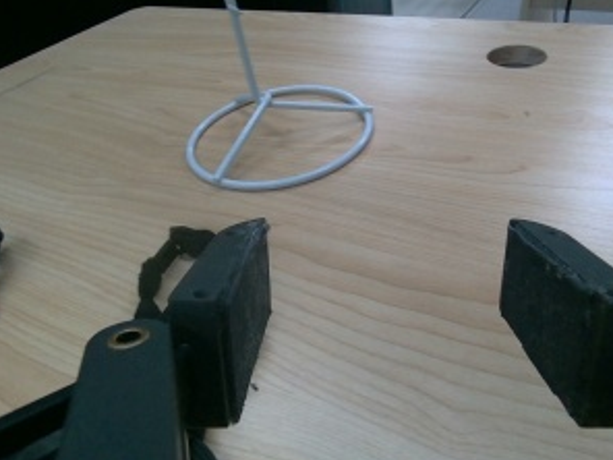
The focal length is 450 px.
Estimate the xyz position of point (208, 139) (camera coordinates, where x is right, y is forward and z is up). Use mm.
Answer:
(-73, 347, 68)

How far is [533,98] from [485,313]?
200 mm

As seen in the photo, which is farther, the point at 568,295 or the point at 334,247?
the point at 334,247

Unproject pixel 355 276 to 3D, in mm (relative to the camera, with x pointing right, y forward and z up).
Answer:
(25, 223, -23)

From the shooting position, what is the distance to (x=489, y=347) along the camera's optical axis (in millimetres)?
181

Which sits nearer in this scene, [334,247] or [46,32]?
[334,247]

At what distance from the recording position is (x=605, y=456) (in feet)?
0.47

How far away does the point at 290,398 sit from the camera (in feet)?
0.60

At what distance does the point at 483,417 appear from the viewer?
16.2 centimetres

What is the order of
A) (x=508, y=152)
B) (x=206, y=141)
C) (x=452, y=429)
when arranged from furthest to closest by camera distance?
1. (x=206, y=141)
2. (x=508, y=152)
3. (x=452, y=429)

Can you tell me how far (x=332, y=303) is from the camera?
0.21m

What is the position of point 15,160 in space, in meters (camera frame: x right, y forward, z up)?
(-0.228, 0.377, 0.055)

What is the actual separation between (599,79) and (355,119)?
0.618 feet

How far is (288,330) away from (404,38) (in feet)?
1.13

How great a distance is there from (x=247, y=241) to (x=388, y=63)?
35.1 centimetres

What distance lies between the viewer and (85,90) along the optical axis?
465 mm

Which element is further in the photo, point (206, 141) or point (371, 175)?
point (206, 141)

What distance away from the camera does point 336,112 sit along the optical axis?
34.4cm

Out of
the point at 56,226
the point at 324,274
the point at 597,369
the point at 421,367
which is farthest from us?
the point at 56,226

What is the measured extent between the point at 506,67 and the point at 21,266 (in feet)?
1.22

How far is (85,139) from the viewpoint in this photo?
1.257 ft

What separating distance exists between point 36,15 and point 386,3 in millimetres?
1383

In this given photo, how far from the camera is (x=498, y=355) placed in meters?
0.18
